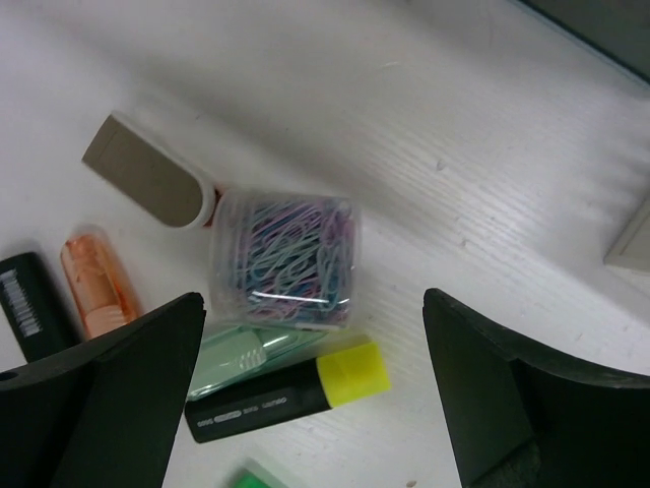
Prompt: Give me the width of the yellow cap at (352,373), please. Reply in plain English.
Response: 0.032 meters wide.

